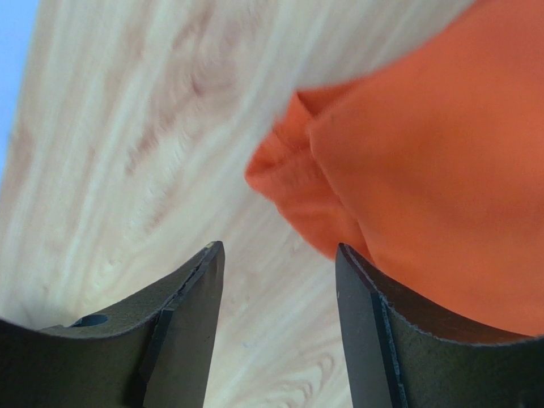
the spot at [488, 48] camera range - 136 millimetres
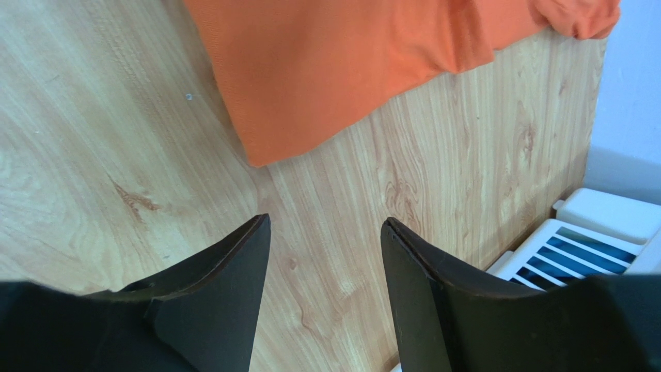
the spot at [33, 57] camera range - 131 millimetres
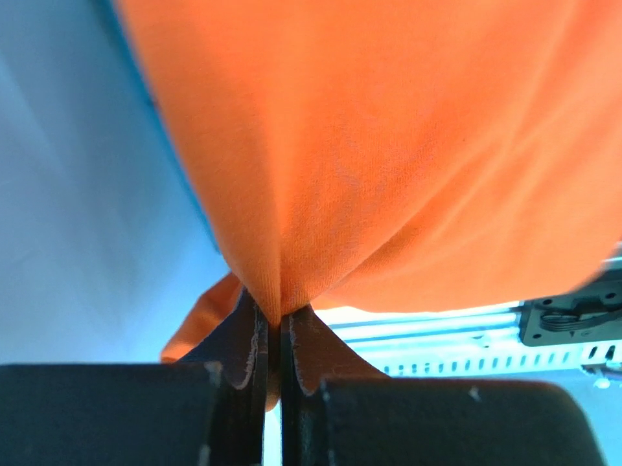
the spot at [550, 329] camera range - 329 millimetres
